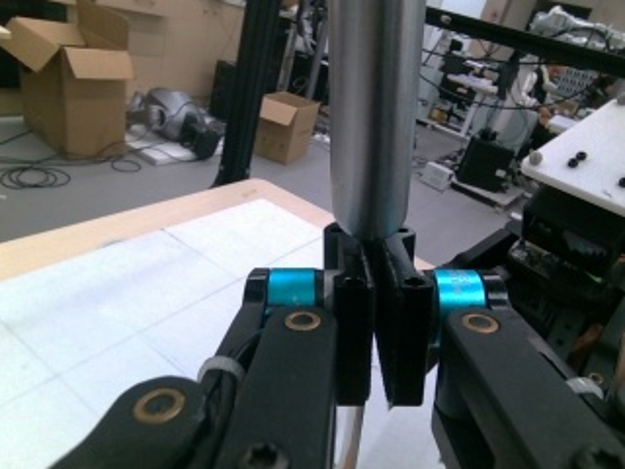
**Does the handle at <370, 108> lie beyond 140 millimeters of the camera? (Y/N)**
N

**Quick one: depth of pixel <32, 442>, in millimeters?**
276 millimeters

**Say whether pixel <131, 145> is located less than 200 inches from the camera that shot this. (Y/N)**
Y

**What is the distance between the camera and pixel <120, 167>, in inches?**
83.8 inches

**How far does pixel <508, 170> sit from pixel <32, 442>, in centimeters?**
332.8 centimeters

